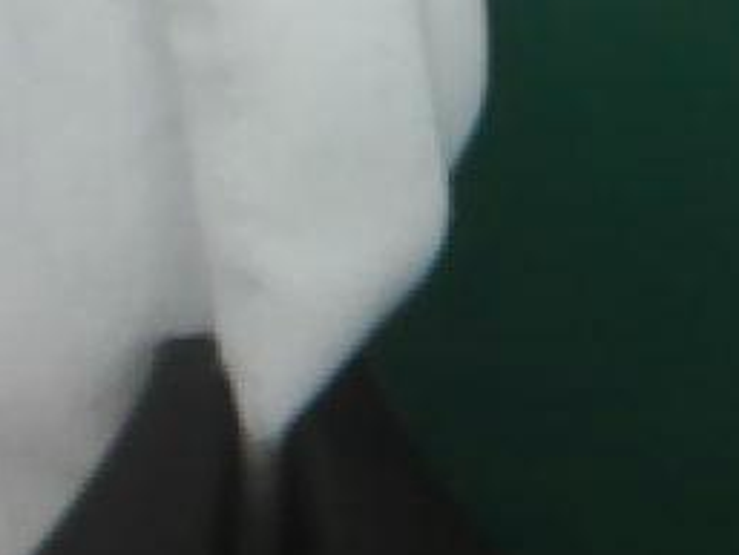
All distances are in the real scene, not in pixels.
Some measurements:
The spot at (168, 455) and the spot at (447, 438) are 27 millimeters apart.
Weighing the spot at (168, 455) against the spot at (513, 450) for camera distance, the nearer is the spot at (168, 455).
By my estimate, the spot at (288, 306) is 105 millimeters from the camera.
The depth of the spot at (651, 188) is 106 millimeters.
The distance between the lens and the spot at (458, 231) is 106 millimeters.
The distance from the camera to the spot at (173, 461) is 96 millimeters.
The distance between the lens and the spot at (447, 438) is 115 millimeters.
